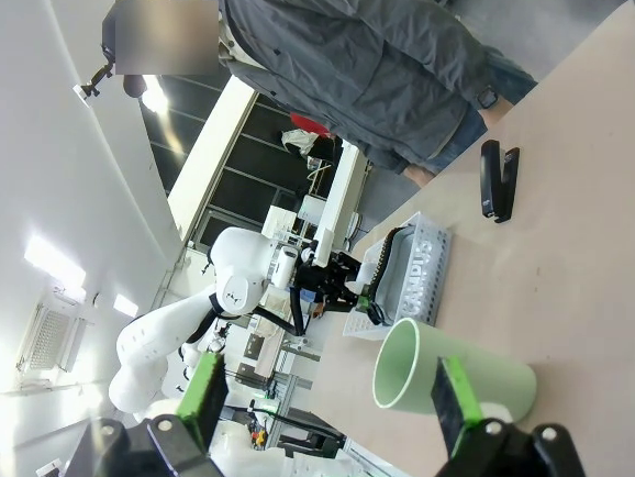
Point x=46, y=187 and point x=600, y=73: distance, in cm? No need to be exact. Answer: ~273 centimetres
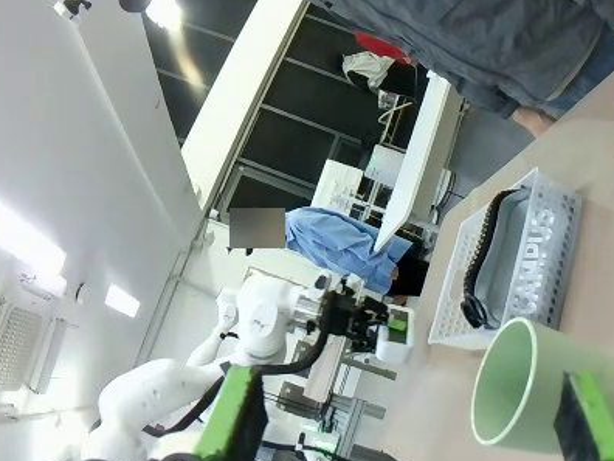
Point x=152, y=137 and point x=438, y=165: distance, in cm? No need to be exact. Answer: ~258 centimetres
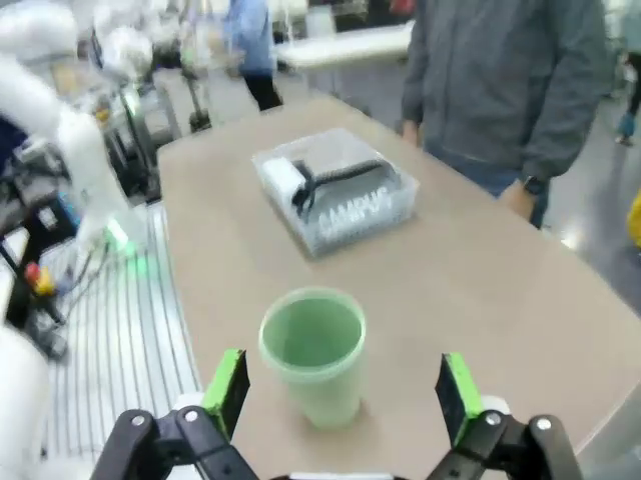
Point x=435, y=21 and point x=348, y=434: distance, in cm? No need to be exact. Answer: ~79 centimetres
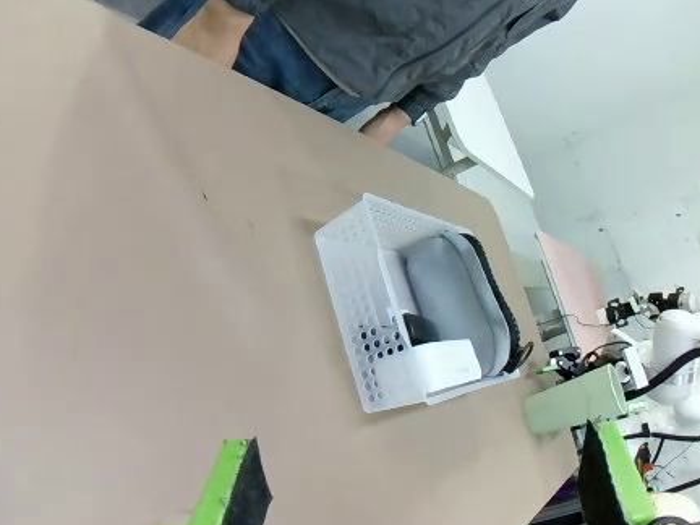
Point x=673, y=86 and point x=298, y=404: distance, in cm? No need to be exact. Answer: ~328 centimetres
